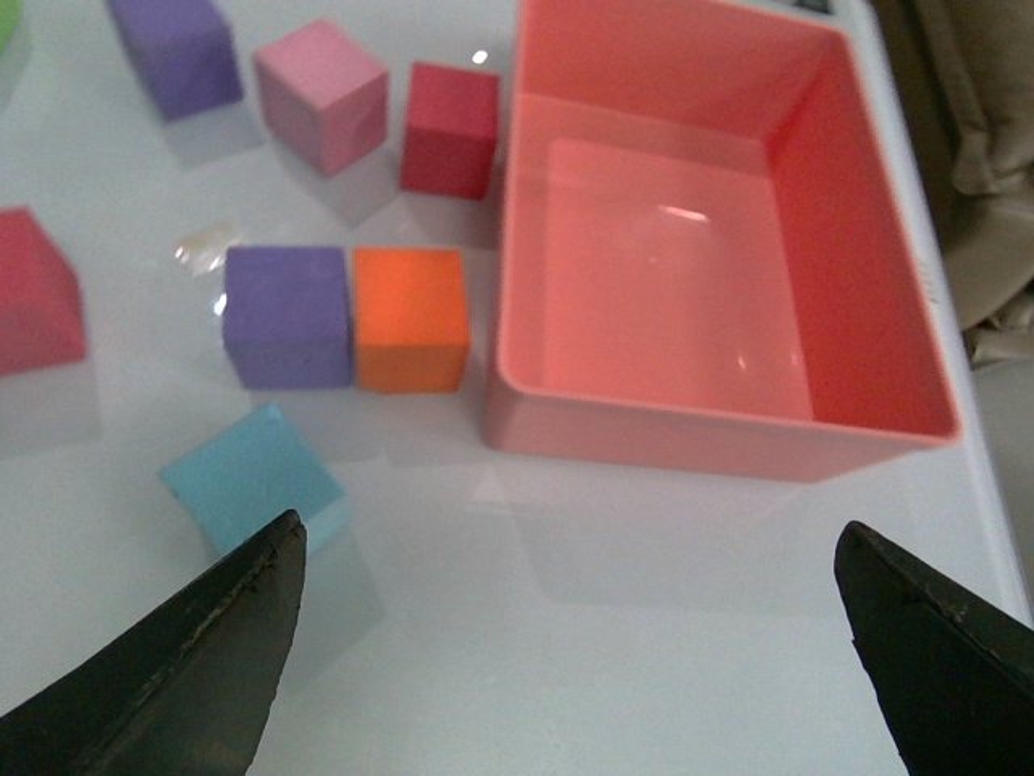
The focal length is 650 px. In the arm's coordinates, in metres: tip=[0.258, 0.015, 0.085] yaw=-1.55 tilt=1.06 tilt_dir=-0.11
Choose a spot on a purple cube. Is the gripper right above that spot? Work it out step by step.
Purple cube: pixel (288, 316)
Going straight down, the gripper lands at: (403, 688)
Gap right in the image ≈ -0.078 m
Gap up in the image ≈ 0.154 m
Image right, in the arm's axes = (cos(yaw), sin(yaw)) = (cos(-1.55), sin(-1.55)) = (0.021, -1.000)
Image up, in the arm's axes = (-sin(yaw), cos(yaw)) = (1.000, 0.021)
Move = gap right * image right + gap up * image up = -0.078 * (0.021, -1.000) + 0.154 * (1.000, 0.021) = (0.152, 0.081) m
Goal = tip + move = (0.258, 0.015) + (0.152, 0.081) = (0.410, 0.096) m
Distance to move = sqrt(0.152^2 + 0.081^2) = 0.172 m
Lined up (within 0.02 m)? 0.172 >= 0.02, so no
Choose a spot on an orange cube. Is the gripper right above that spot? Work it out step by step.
Orange cube: pixel (412, 317)
Going straight down, the gripper lands at: (403, 688)
Gap right in the image ≈ -0.020 m
Gap up in the image ≈ 0.164 m
Image right, in the arm's axes = (cos(yaw), sin(yaw)) = (cos(-1.55), sin(-1.55)) = (0.021, -1.000)
Image up, in the arm's axes = (-sin(yaw), cos(yaw)) = (1.000, 0.021)
Move = gap right * image right + gap up * image up = -0.020 * (0.021, -1.000) + 0.164 * (1.000, 0.021) = (0.164, 0.023) m
Goal = tip + move = (0.258, 0.015) + (0.164, 0.023) = (0.422, 0.038) m
Distance to move = sqrt(0.164^2 + 0.023^2) = 0.166 m
Lined up (within 0.02 m)? 0.166 >= 0.02, so no
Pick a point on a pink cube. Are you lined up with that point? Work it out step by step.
Pink cube: pixel (320, 96)
Going straight down, the gripper lands at: (403, 688)
Gap right in the image ≈ -0.090 m
Gap up in the image ≈ 0.313 m
Image right, in the arm's axes = (cos(yaw), sin(yaw)) = (cos(-1.55), sin(-1.55)) = (0.021, -1.000)
Image up, in the arm's axes = (-sin(yaw), cos(yaw)) = (1.000, 0.021)
Move = gap right * image right + gap up * image up = -0.090 * (0.021, -1.000) + 0.313 * (1.000, 0.021) = (0.311, 0.097) m
Goal = tip + move = (0.258, 0.015) + (0.311, 0.097) = (0.569, 0.112) m
Distance to move = sqrt(0.311^2 + 0.097^2) = 0.326 m
Lined up (within 0.02 m)? 0.326 >= 0.02, so no
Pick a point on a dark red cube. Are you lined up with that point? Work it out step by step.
Dark red cube: pixel (449, 131)
Going straight down, the gripper lands at: (403, 688)
Gap right in the image ≈ -0.011 m (measured in the arm's xy plane; from this camera angle, the point appears right of the landing spot)
Gap up in the image ≈ 0.303 m
Image right, in the arm's axes = (cos(yaw), sin(yaw)) = (cos(-1.55), sin(-1.55)) = (0.021, -1.000)
Image up, in the arm's axes = (-sin(yaw), cos(yaw)) = (1.000, 0.021)
Move = gap right * image right + gap up * image up = -0.011 * (0.021, -1.000) + 0.303 * (1.000, 0.021) = (0.303, 0.017) m
Goal = tip + move = (0.258, 0.015) + (0.303, 0.017) = (0.561, 0.032) m
Distance to move = sqrt(0.303^2 + 0.017^2) = 0.303 m
Lined up (within 0.02 m)? 0.303 >= 0.02, so no
